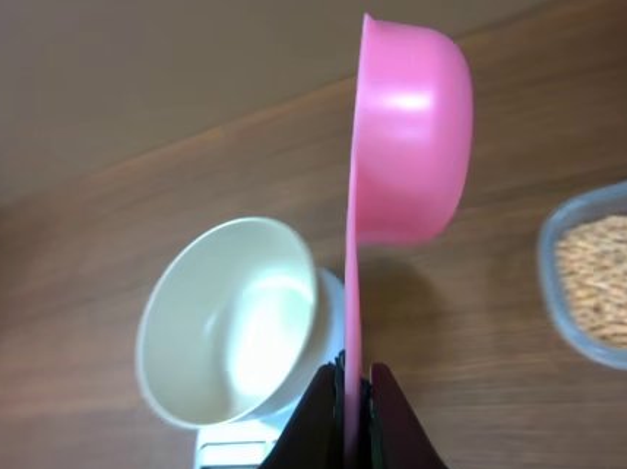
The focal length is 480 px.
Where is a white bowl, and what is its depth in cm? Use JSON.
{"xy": [231, 310], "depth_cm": 44.2}
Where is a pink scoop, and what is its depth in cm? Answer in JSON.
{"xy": [412, 116], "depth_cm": 11.8}
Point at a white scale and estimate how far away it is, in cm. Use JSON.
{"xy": [234, 444], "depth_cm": 39.9}
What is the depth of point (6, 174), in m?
0.773
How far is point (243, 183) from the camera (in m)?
0.596
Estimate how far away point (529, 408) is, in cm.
33.7
